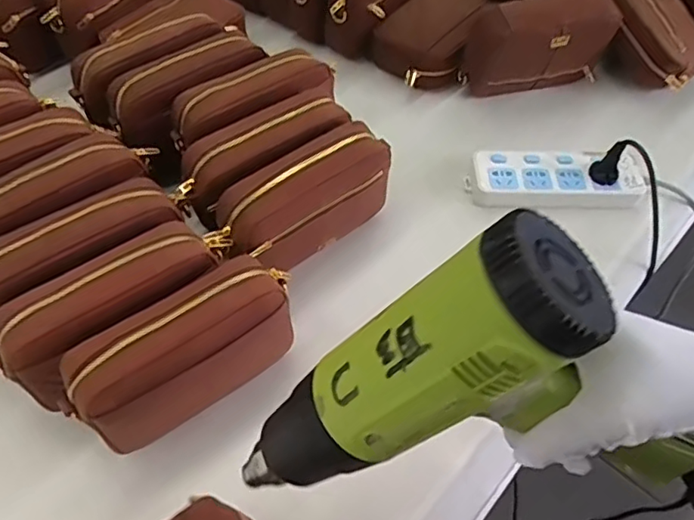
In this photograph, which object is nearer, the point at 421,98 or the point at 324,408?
the point at 324,408

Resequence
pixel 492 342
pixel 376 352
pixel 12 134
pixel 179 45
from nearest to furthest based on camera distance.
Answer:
pixel 492 342, pixel 376 352, pixel 12 134, pixel 179 45

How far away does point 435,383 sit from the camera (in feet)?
0.89

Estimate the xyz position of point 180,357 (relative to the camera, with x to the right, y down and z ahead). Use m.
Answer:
(-0.134, 0.078, 0.468)

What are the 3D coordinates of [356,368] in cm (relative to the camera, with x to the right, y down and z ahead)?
(0.5, 5.7, 30.3)

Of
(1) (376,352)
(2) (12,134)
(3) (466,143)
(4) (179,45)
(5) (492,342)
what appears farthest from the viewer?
(3) (466,143)

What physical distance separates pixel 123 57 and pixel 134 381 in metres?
0.40

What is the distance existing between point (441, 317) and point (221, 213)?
0.35 meters

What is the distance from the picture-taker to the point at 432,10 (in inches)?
29.72

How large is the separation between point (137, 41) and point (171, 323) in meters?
0.39

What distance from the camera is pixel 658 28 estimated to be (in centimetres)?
74.3

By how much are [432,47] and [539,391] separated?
57.7cm

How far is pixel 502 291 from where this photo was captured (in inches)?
9.50

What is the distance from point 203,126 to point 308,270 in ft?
0.64

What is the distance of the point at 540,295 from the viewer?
0.761 ft

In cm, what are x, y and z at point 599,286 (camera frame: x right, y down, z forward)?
(11.8, 1.2, 27.1)

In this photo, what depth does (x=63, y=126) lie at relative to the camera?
0.61 m

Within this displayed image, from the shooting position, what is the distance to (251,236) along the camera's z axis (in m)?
0.55

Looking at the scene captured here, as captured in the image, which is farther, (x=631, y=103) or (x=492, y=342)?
(x=631, y=103)

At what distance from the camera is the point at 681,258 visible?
2.506ft

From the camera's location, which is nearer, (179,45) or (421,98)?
(179,45)

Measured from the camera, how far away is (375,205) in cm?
65.2

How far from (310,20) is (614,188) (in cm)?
45.8
